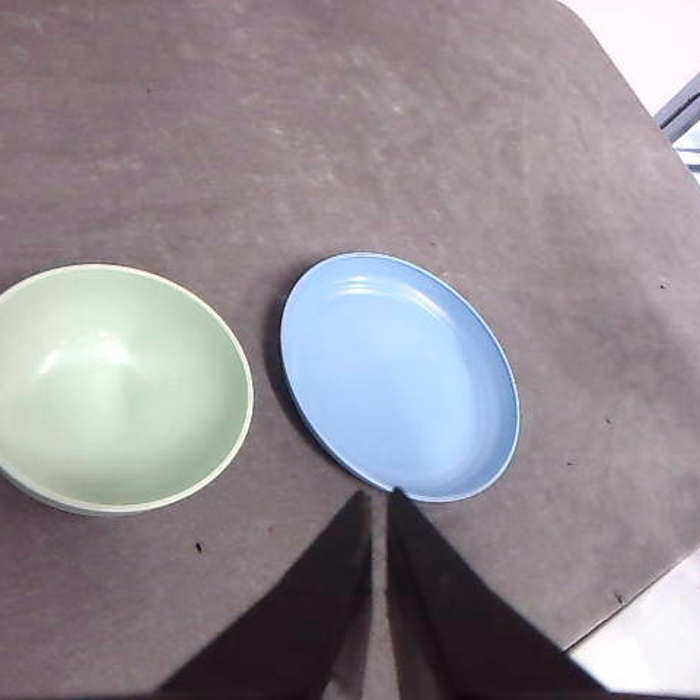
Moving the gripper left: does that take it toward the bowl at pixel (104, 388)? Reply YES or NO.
YES.

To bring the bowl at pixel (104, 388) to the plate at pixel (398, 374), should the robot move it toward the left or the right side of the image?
Right.

